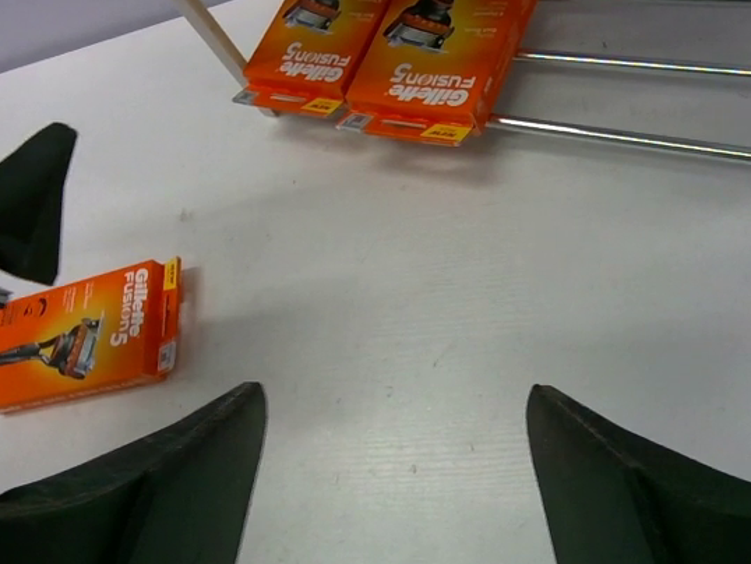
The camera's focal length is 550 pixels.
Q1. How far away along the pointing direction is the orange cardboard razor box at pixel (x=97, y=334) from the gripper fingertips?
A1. Roughly 0.189 meters

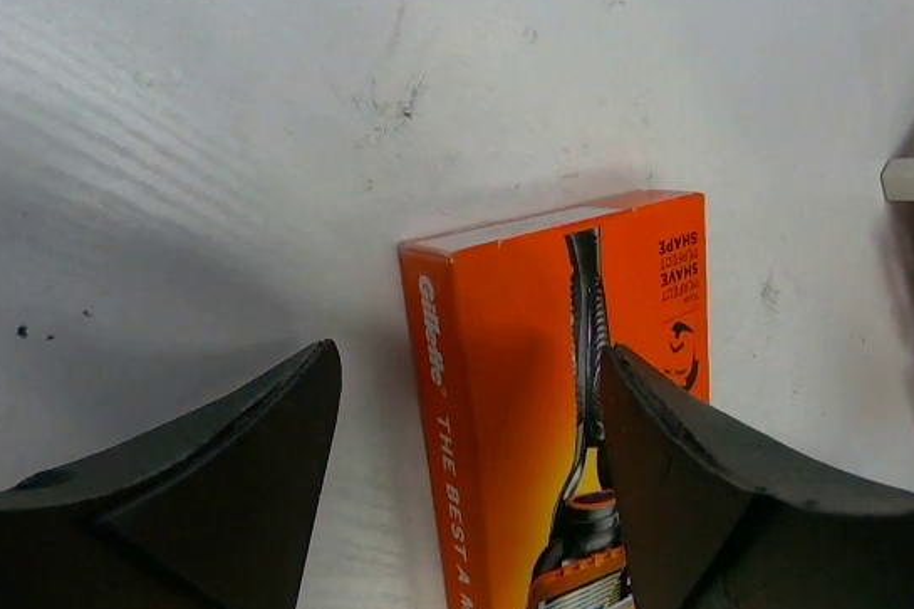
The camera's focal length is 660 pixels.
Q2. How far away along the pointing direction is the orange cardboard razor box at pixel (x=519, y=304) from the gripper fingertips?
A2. Roughly 0.019 meters

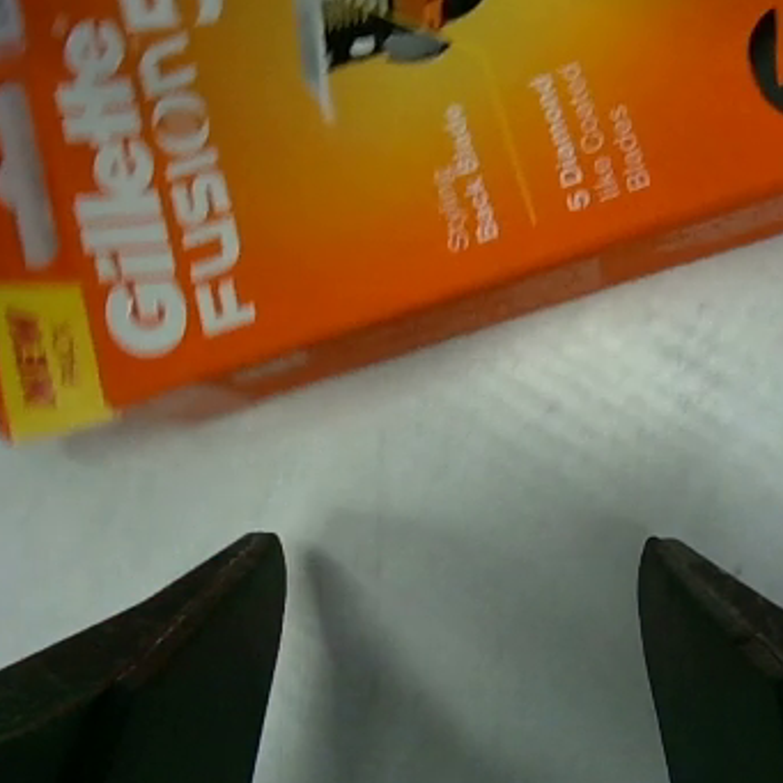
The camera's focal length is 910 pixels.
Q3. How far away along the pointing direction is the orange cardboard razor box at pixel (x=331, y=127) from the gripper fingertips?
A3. Roughly 0.048 meters

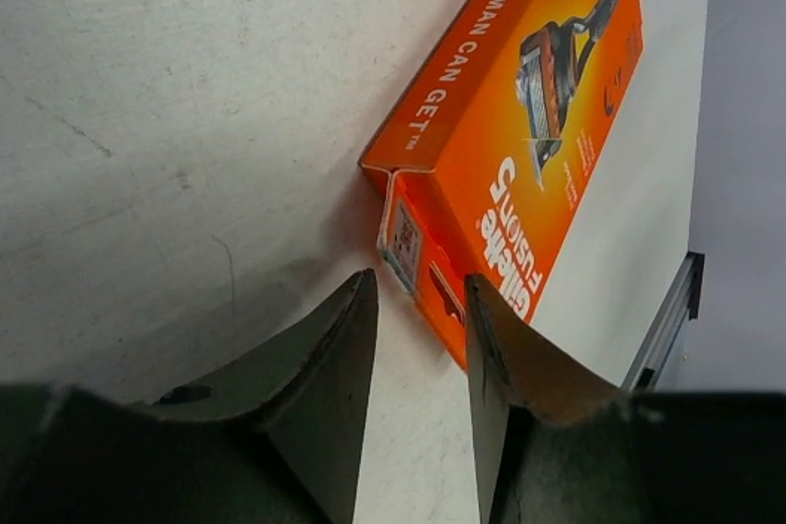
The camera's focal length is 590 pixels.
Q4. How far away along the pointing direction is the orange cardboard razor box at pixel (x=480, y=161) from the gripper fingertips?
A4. Roughly 0.041 meters

